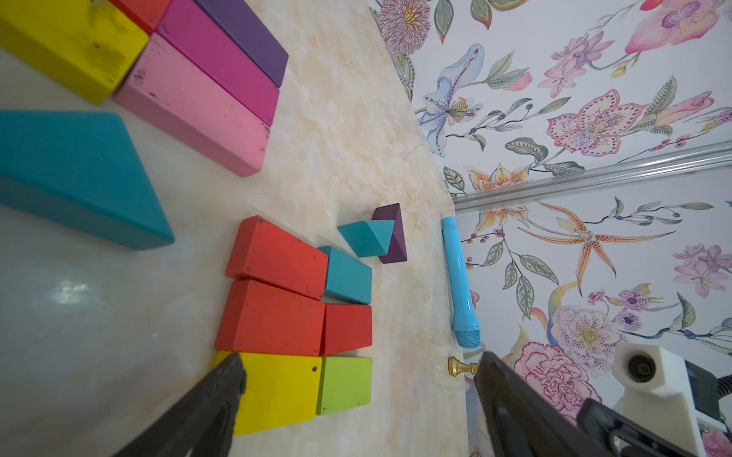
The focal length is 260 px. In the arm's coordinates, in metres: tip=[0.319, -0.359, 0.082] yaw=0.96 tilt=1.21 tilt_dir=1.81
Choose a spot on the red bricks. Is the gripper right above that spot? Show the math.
Red bricks: at (273, 312)
Where the gripper would land: (259, 356)
Error right in the image ≈ 0.006 m
Error up in the image ≈ 0.019 m
Image right, in the arm's axes = (cos(yaw), sin(yaw)) = (cos(0.96), sin(0.96)) = (0.574, 0.819)
Image up, in the arm's axes = (-sin(yaw), cos(yaw)) = (-0.819, 0.574)
Move = error right × image right + error up × image up = 0.006 × (0.574, 0.819) + 0.019 × (-0.819, 0.574) = (-0.012, 0.016) m
New position = tip + move = (0.319, -0.359) + (-0.012, 0.016) = (0.307, -0.343) m
Length of the move = √((-0.012)² + 0.016²) = 0.02000 m
Lined up (within 0.02 m)? 0.02000 ≥ 0.02, so no
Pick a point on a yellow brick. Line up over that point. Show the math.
Yellow brick: at (280, 391)
Where the gripper would land: (259, 356)
Error right in the image ≈ 0.015 m
Error up in the image ≈ -0.016 m
Image right, in the arm's axes = (cos(yaw), sin(yaw)) = (cos(0.96), sin(0.96)) = (0.574, 0.819)
Image up, in the arm's axes = (-sin(yaw), cos(yaw)) = (-0.819, 0.574)
Move = error right × image right + error up × image up = 0.015 × (0.574, 0.819) + (-0.016) × (-0.819, 0.574) = (0.022, 0.003) m
New position = tip + move = (0.319, -0.359) + (0.022, 0.003) = (0.341, -0.356) m
Length of the move = √(0.022² + 0.003²) = 0.022 m
Lined up to begin with (within 0.02 m)? 0.022 ≥ 0.02, so no
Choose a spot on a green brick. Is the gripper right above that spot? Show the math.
Green brick: at (345, 384)
Where the gripper would land: (259, 356)
Error right in the image ≈ 0.071 m
Error up in the image ≈ -0.025 m
Image right, in the arm's axes = (cos(yaw), sin(yaw)) = (cos(0.96), sin(0.96)) = (0.574, 0.819)
Image up, in the arm's axes = (-sin(yaw), cos(yaw)) = (-0.819, 0.574)
Move = error right × image right + error up × image up = 0.071 × (0.574, 0.819) + (-0.025) × (-0.819, 0.574) = (0.061, 0.044) m
New position = tip + move = (0.319, -0.359) + (0.061, 0.044) = (0.380, -0.315) m
Length of the move = √(0.061² + 0.044²) = 0.075 m
Lined up (within 0.02 m)? 0.075 ≥ 0.02, so no
